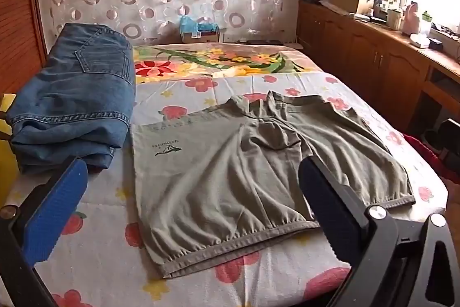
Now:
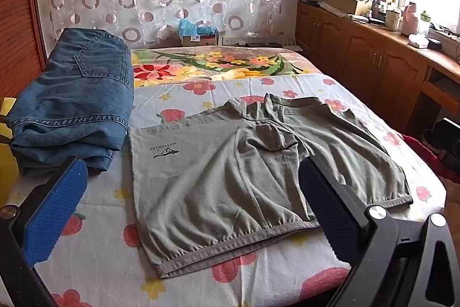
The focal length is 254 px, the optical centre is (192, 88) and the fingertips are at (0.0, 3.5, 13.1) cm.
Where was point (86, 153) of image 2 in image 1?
[87, 150]
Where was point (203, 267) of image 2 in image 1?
[206, 267]
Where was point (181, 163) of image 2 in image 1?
[184, 161]
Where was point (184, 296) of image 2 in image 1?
[187, 297]
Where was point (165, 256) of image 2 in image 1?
[167, 256]
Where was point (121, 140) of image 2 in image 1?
[122, 138]
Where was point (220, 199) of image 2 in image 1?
[223, 198]
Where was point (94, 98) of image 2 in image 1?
[95, 95]
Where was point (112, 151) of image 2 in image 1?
[113, 148]
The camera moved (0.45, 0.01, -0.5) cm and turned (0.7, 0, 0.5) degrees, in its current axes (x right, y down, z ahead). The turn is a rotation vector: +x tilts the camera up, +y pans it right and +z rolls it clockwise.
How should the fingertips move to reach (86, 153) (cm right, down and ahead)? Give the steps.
In image 1: (87, 150)
Lens distortion: too large to triangulate
Depth by eye ≈ 29.6 cm
Right of the camera ≈ -13.5 cm
Down from the camera ≈ 8.2 cm
From the fingertips = (right, down, depth) − fingertips = (-13.5, 8.2, 29.6) − (0.0, 3.5, 13.1) = (-13.5, 4.7, 16.5) cm
Between the fingers? no
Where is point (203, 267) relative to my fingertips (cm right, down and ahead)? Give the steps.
In image 1: (206, 267)
Lens distortion: too large to triangulate
Depth by eye ≈ 21.2 cm
Right of the camera ≈ 1.2 cm
Down from the camera ≈ 18.3 cm
From the fingertips = (right, down, depth) − fingertips = (1.2, 18.3, 21.2) − (0.0, 3.5, 13.1) = (1.2, 14.8, 8.1) cm
Between the fingers? no
